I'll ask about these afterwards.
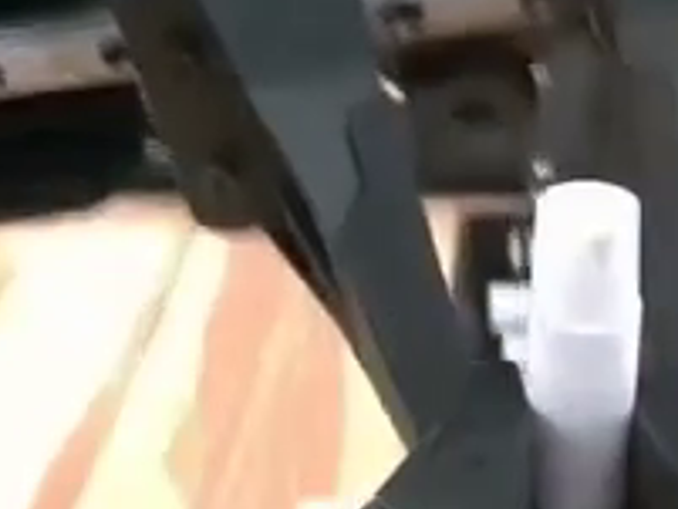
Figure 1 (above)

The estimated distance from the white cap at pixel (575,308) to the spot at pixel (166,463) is thirty-three centimetres.
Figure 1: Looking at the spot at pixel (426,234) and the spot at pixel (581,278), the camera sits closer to the spot at pixel (581,278).
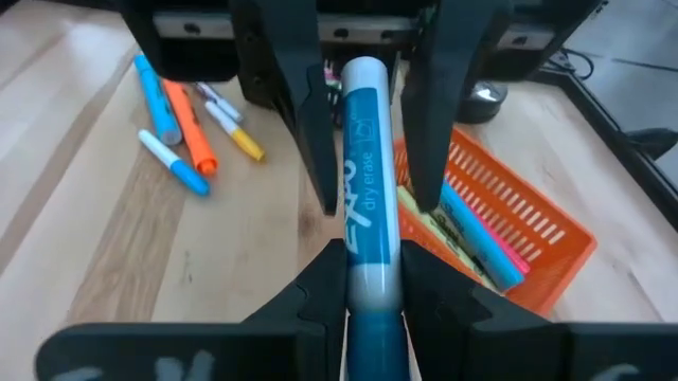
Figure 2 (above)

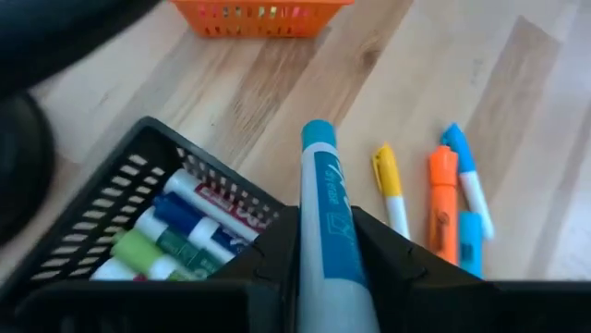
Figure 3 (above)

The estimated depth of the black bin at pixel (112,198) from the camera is sixteen centimetres.
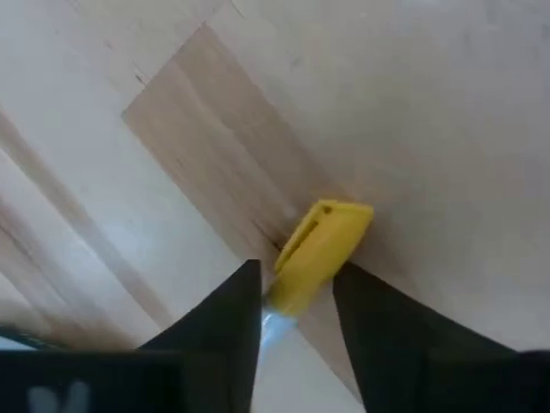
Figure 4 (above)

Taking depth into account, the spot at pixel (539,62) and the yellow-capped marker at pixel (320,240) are six centimetres apart.
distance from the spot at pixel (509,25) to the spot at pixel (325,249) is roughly six centimetres
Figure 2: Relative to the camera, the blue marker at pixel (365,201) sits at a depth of ten centimetres.
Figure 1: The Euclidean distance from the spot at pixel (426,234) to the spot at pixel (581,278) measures three centimetres.
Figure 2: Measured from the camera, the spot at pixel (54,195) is twenty-four centimetres away.
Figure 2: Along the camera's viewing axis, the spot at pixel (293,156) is thirty-two centimetres out.
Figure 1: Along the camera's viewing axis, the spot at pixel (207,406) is forty-three centimetres out.
